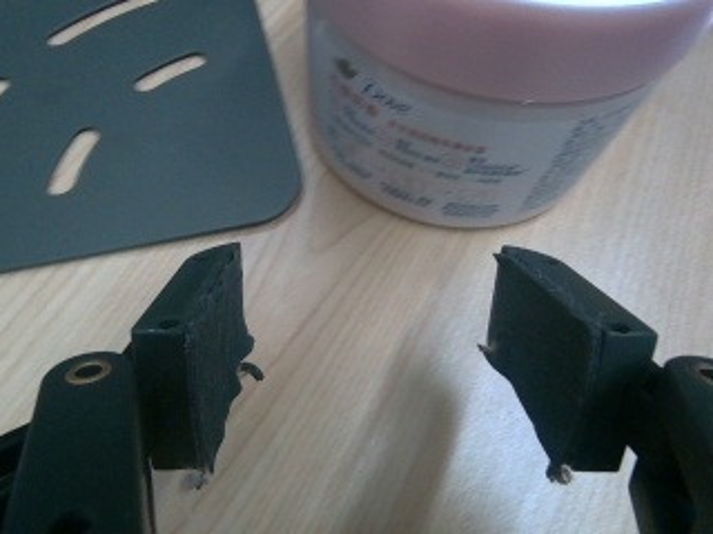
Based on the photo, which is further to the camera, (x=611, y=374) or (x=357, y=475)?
(x=357, y=475)

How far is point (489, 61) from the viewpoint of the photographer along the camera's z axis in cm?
9.2

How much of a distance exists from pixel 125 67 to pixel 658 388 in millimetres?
172

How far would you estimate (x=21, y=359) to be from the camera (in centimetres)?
11.5

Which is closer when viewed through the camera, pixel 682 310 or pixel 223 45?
pixel 682 310

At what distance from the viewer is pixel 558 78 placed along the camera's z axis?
95 millimetres

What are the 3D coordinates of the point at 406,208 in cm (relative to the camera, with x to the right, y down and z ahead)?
(1.4, -1.7, 13.7)

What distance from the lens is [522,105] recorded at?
0.330ft

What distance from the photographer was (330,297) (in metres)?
0.129

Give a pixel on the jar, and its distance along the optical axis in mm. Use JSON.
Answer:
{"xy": [477, 123], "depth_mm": 105}

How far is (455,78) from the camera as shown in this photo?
97 millimetres

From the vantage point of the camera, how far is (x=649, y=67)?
9.9 cm

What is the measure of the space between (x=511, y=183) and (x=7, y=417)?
13.5cm

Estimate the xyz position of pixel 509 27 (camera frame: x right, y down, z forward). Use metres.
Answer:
(0.027, -0.042, 0.087)

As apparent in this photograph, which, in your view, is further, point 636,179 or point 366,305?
point 636,179

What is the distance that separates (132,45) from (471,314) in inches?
5.74

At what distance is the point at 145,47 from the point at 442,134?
0.385 feet

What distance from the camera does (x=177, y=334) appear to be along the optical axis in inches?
2.56
